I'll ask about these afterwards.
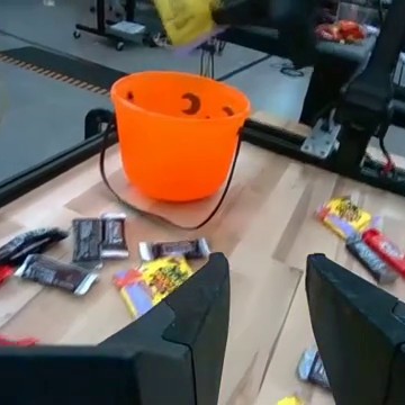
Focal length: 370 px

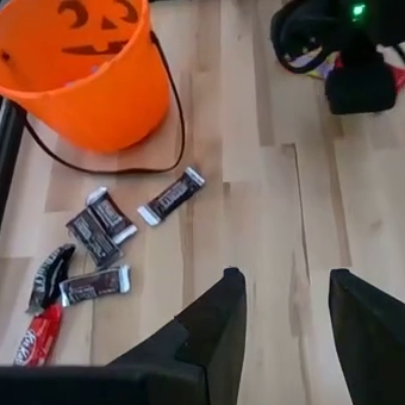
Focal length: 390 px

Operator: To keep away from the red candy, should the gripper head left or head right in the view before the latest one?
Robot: left
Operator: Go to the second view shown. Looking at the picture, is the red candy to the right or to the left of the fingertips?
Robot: left
